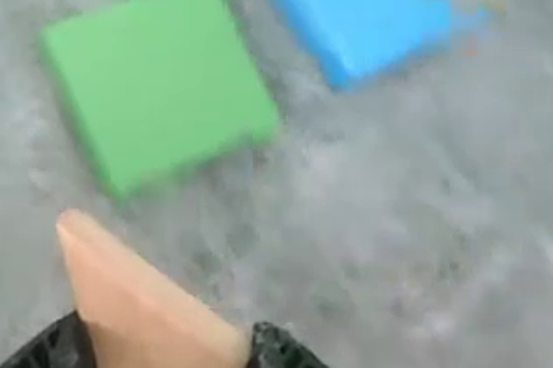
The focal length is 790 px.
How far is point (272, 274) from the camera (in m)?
0.248
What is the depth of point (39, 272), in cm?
23.3
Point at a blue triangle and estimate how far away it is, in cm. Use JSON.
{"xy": [362, 21], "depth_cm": 21.9}
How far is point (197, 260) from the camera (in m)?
0.242
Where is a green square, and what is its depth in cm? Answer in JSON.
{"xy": [164, 88], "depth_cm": 21.1}
